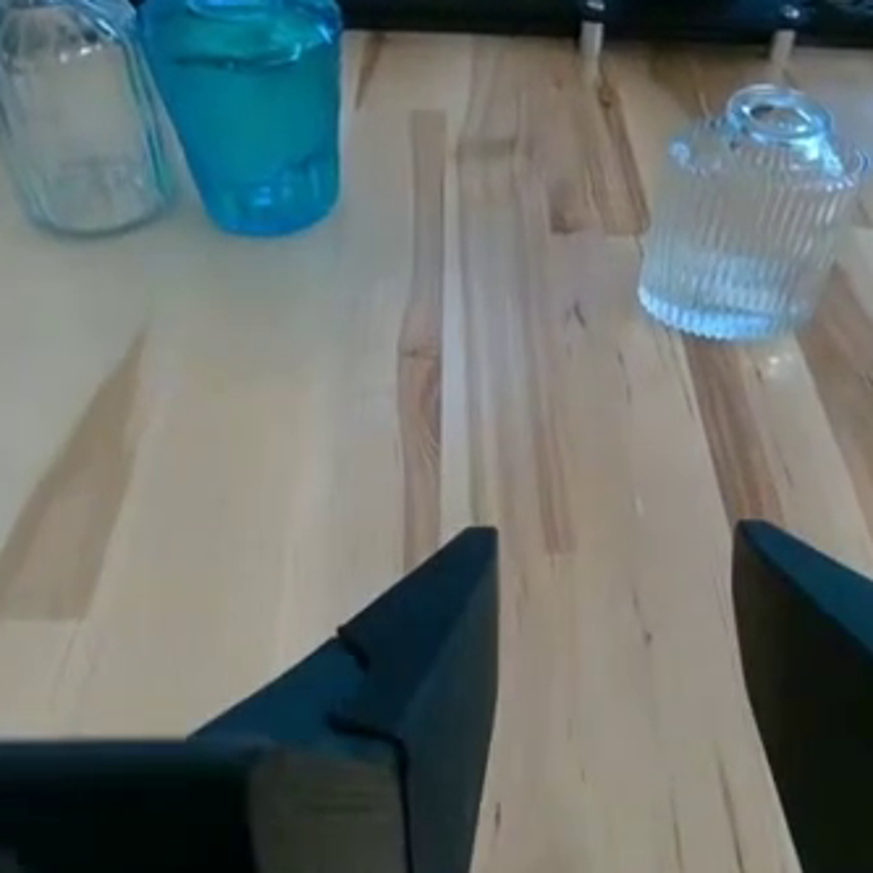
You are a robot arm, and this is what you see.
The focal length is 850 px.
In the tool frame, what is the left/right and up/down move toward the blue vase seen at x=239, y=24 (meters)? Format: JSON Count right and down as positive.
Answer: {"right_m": -0.112, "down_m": -0.079}
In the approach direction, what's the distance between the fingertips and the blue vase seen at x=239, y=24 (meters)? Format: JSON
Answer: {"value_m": 0.217}
